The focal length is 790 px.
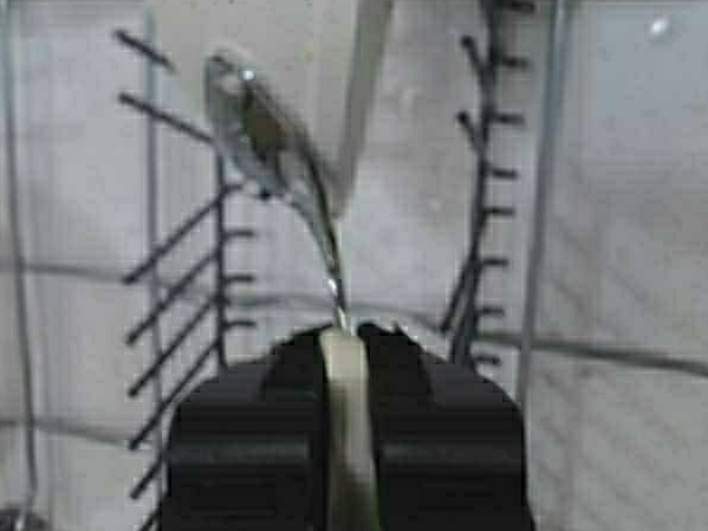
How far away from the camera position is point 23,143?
34.8 cm

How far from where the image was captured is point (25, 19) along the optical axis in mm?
335

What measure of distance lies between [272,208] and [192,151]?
0.041 m

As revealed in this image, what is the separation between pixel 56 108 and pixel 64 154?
0.77 inches

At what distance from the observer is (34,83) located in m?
0.340

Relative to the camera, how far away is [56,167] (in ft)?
1.131

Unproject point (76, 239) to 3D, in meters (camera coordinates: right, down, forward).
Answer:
(-0.123, -0.012, 0.349)

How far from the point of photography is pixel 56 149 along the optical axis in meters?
0.343

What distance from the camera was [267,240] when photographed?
0.317m

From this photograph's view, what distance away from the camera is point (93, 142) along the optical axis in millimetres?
336

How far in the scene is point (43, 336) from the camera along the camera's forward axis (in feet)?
1.211

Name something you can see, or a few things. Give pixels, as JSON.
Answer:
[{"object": "wire dish rack", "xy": [175, 283]}]

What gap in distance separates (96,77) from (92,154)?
0.032 metres

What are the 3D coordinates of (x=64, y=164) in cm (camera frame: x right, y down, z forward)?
(-12.6, -4.4, 34.3)

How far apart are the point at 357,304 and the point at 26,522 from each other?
219 mm
